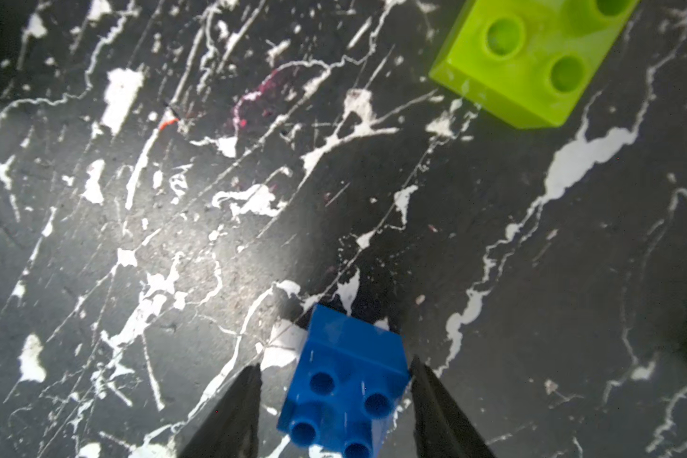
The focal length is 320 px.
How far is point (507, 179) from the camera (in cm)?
9.6
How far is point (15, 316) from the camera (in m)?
0.11
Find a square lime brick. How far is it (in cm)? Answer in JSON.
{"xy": [550, 4], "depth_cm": 7.0}
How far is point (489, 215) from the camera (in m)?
0.10
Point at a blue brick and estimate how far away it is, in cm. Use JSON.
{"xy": [349, 382], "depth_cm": 8.9}
